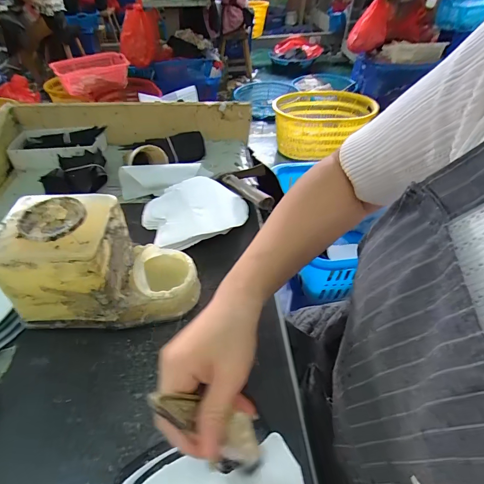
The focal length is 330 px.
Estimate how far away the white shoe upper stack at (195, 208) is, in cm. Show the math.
Edge pixels: (148, 230), (239, 195)
Real size ≈ 15.2 cm
Size in the image = √((239 - 148)² + (230 - 195)²) = 97 px
Distance = focal length × real size / size in the image = 330 × 15.2 / 97 = 51.7 cm
